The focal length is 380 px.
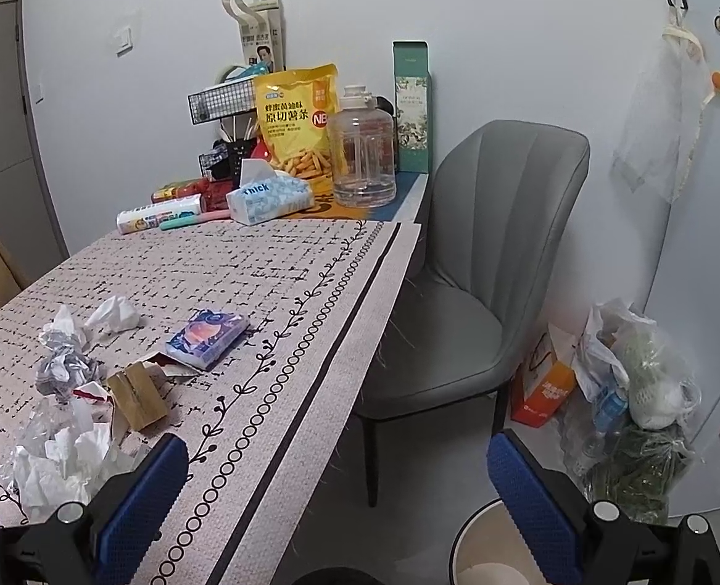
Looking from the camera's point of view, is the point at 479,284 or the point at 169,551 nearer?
the point at 169,551

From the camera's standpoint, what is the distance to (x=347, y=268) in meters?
0.49

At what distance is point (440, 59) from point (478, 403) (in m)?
1.08

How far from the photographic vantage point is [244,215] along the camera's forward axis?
65.5 centimetres

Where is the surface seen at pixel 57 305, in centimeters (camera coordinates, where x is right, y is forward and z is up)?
(-47.4, 46.0, -1.0)

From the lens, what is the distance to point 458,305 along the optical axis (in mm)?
957

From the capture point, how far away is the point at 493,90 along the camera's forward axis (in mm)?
884

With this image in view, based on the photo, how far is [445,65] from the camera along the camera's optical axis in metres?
0.88

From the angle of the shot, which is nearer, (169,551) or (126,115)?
(169,551)

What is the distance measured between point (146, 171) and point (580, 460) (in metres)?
1.85

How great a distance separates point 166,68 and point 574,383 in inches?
67.70

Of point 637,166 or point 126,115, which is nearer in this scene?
point 637,166

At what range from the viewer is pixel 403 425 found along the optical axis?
3.799 feet

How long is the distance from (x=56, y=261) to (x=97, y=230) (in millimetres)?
456

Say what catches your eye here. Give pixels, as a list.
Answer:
- waste bin (506, 526)

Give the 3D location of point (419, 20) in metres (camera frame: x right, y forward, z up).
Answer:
(0.172, 0.833, 0.746)

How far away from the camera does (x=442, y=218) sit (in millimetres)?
1022

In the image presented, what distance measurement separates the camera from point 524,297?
2.325ft
